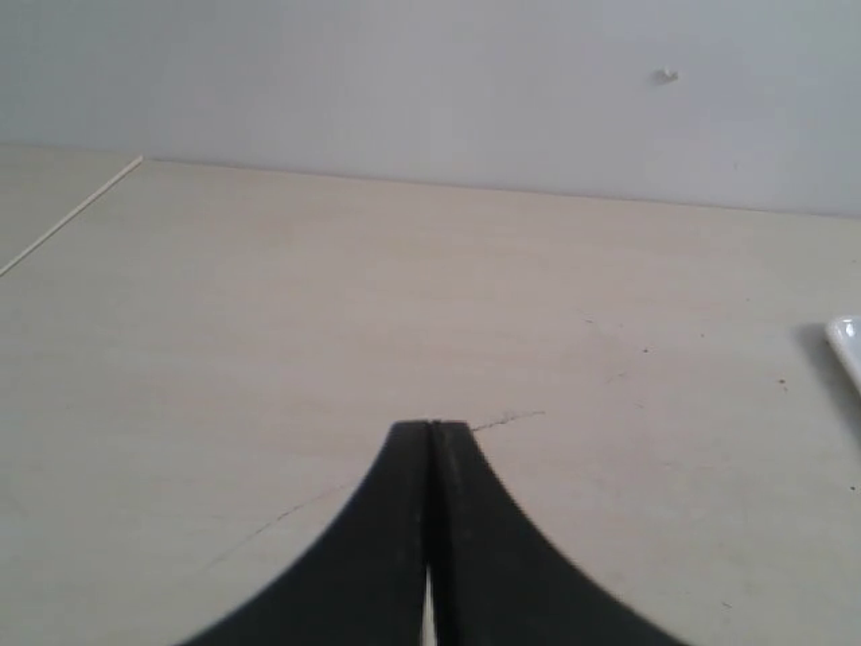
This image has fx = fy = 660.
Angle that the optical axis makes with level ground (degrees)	35°
